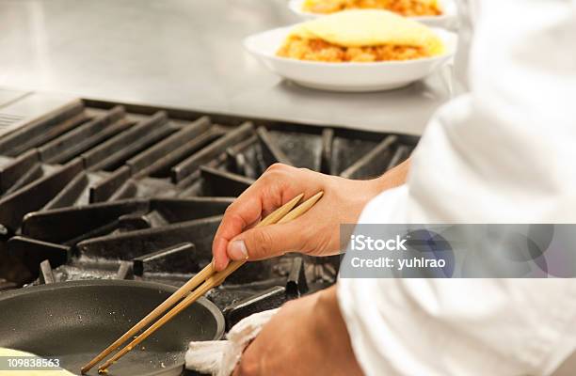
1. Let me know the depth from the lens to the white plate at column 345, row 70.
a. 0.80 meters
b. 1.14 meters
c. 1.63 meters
c.
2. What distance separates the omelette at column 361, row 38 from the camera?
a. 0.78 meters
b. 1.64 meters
b.
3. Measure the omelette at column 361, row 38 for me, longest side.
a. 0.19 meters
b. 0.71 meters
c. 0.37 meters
a.
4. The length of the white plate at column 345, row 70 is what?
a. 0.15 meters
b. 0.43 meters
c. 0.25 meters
c.
